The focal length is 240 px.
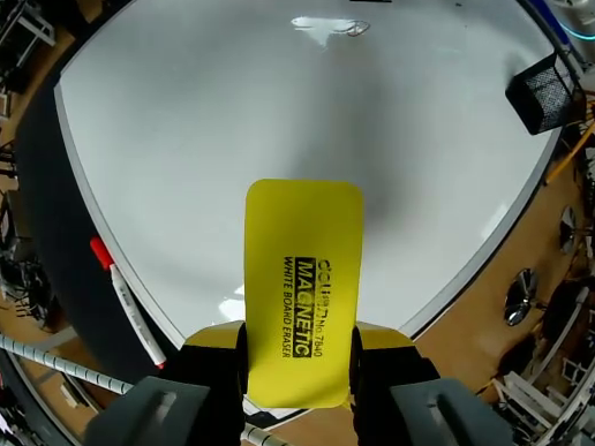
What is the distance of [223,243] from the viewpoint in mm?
198

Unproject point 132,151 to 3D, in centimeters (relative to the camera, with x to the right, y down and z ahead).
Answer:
(-16.7, -7.1, 19.6)

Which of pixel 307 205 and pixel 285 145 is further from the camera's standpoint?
pixel 285 145

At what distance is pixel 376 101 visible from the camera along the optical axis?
194mm

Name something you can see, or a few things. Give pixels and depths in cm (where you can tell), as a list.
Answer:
- black mesh basket (540, 92)
- eraser (302, 282): 9.0 cm
- pen (121, 289): 19.5 cm

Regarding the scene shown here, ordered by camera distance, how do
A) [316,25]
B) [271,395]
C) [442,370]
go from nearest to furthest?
1. [271,395]
2. [316,25]
3. [442,370]

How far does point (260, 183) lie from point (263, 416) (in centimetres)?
25.4

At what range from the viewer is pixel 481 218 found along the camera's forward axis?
7.77 inches

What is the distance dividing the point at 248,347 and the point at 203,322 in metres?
0.14

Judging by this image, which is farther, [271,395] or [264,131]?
[264,131]

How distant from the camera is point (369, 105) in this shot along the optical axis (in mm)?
194

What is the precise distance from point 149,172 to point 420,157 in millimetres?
252

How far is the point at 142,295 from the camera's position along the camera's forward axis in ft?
0.65

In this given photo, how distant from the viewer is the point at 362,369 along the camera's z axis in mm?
67

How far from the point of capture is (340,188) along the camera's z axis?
0.308 ft

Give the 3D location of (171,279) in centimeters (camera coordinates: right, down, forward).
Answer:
(-11.6, 5.2, 19.9)

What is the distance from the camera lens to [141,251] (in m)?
0.20

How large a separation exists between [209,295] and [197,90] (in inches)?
7.57
